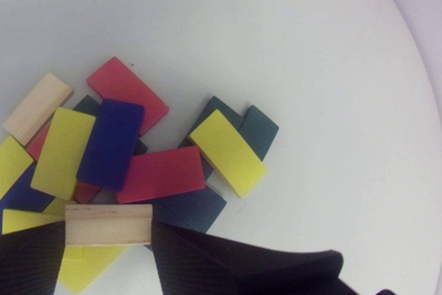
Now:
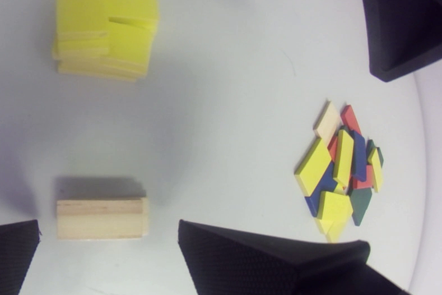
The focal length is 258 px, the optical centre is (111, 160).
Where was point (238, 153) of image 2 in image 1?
out of view
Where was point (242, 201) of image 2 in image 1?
out of view
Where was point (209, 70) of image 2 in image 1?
out of view
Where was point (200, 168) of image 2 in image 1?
out of view
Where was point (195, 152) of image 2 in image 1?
out of view
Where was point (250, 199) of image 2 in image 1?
out of view
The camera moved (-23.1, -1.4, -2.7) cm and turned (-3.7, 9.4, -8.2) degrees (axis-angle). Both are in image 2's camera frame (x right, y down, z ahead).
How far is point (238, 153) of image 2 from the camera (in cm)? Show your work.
Match in image 1: out of view, so can't triangulate
Depth ~ 14.0 cm
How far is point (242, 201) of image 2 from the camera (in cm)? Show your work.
Match in image 1: out of view, so can't triangulate
Depth ~ 13.9 cm
